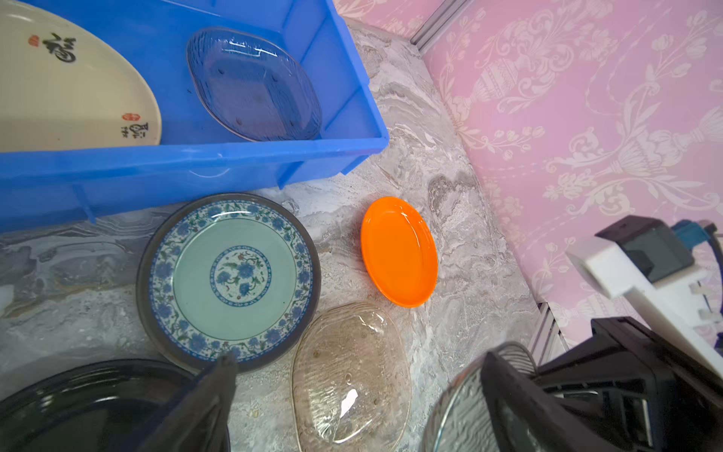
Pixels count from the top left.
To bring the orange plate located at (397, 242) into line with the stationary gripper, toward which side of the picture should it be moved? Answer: left
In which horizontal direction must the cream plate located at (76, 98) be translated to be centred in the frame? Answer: right
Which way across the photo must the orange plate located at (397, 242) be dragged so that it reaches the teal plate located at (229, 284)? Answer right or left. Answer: left
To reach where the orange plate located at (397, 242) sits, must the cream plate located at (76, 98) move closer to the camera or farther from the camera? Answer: farther
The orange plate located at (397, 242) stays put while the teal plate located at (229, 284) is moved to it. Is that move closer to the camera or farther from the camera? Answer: farther
